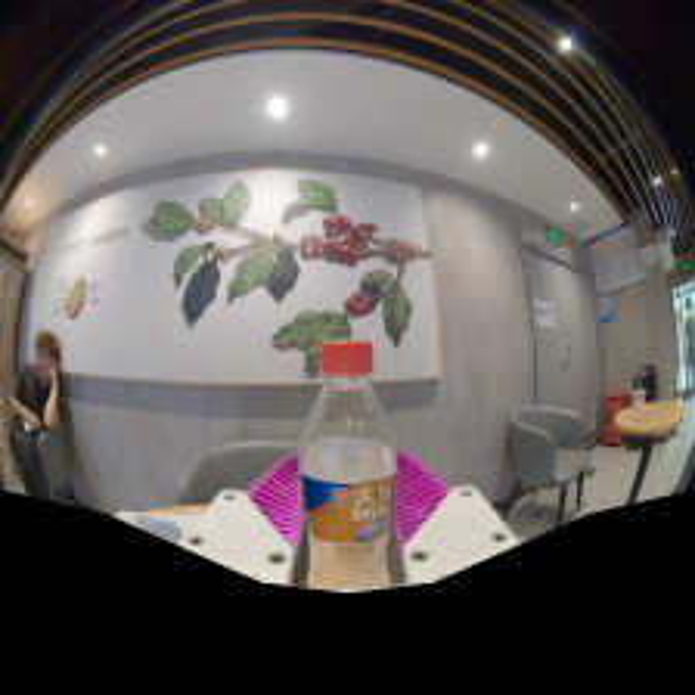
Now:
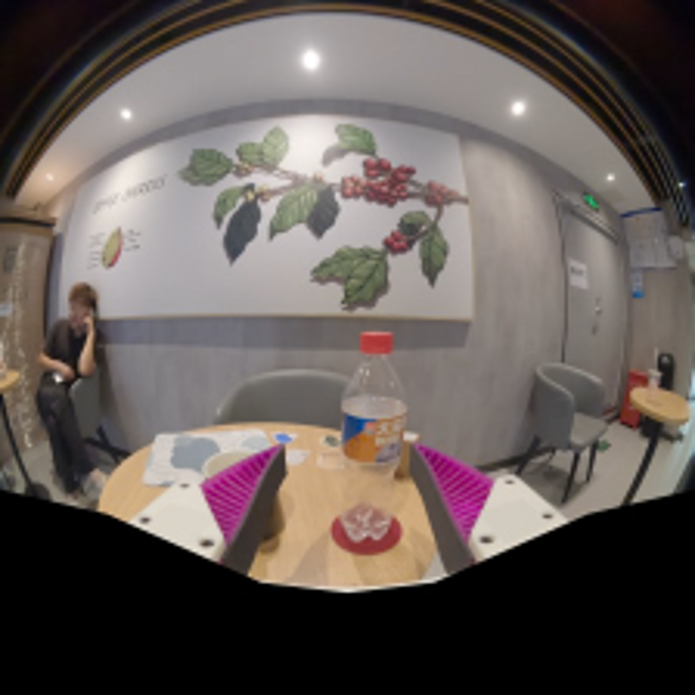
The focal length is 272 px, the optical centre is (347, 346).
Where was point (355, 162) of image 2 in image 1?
[315, 221]
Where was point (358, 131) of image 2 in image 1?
[320, 187]
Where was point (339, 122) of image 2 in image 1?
[301, 177]
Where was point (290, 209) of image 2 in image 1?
[249, 271]
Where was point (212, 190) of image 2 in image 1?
[173, 247]
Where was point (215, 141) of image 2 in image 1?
[179, 193]
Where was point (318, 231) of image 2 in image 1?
[277, 294]
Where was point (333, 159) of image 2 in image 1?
[293, 218]
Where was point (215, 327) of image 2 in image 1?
[174, 394]
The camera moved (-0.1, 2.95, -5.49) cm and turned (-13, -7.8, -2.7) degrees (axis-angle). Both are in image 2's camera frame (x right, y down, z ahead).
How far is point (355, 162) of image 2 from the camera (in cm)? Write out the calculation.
Same point in image 1: (315, 221)
Lens distortion: too large to triangulate
Depth ≈ 121.9 cm
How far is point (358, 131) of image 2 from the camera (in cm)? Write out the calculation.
Same point in image 1: (320, 187)
Lens distortion: too large to triangulate
Depth ≈ 119.1 cm
